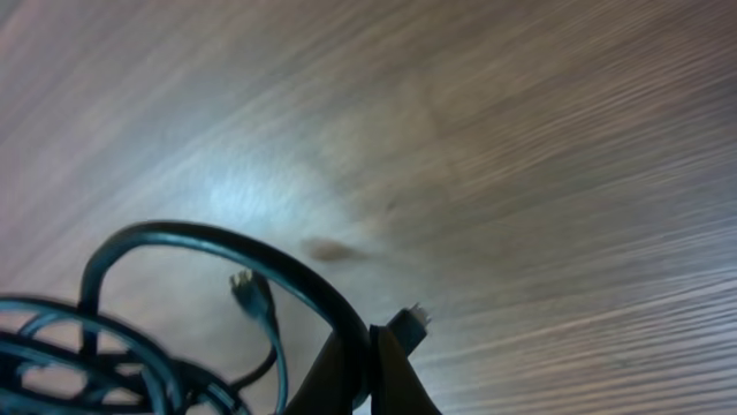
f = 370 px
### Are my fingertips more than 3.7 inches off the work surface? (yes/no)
Yes.

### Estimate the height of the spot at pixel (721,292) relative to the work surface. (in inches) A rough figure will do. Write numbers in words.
Zero inches.

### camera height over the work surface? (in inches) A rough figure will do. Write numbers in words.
Twelve inches.

